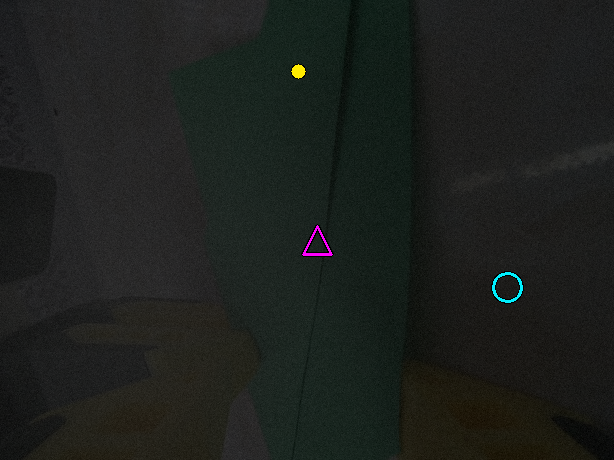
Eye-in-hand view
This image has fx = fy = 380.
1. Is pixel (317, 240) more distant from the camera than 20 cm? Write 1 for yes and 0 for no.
0
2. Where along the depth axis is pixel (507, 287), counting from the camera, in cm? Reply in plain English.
7.1 cm, roughly.
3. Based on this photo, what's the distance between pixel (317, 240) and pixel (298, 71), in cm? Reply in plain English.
Estimated: 4.1 cm.
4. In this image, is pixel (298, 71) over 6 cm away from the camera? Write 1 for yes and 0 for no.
1
